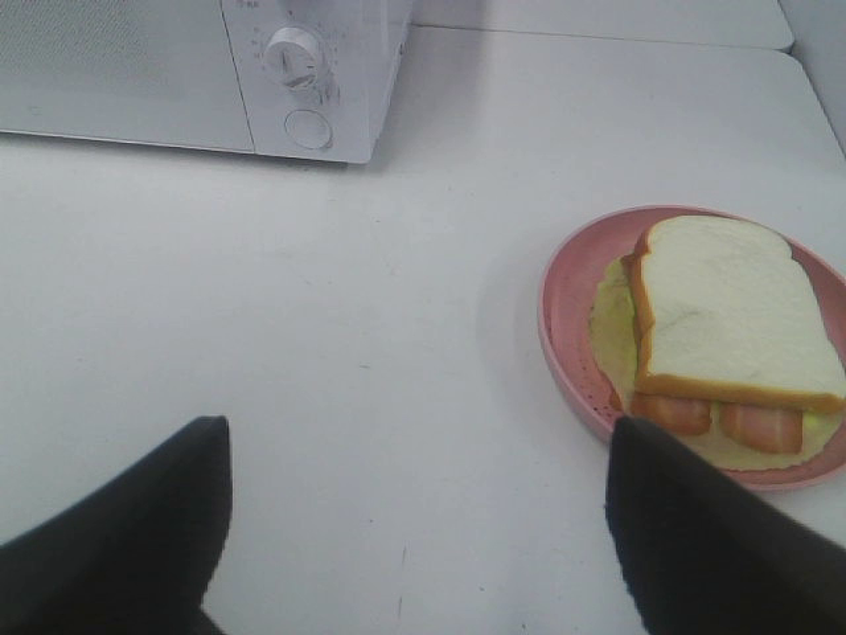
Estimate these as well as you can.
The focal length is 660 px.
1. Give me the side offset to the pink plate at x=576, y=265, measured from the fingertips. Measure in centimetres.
right 11.3 cm
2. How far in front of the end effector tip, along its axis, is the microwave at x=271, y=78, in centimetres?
about 39.5 cm
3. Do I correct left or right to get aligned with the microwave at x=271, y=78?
left
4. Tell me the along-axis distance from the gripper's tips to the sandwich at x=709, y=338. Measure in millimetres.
about 238 mm
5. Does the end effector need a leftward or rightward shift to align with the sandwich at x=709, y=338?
right
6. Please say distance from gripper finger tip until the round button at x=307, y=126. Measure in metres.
about 0.420 m
